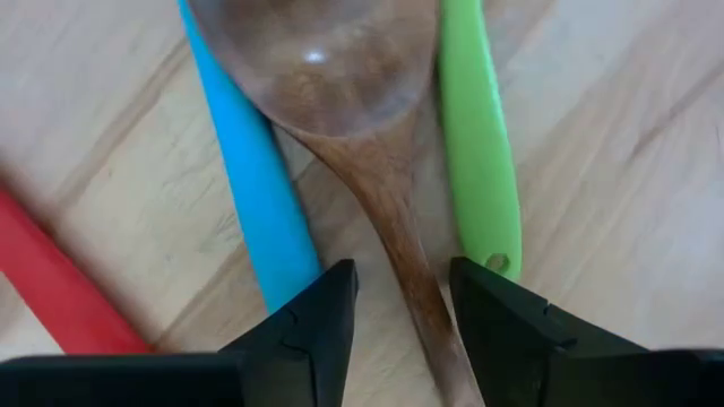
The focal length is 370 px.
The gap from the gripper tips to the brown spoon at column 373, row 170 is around 35 millimeters.
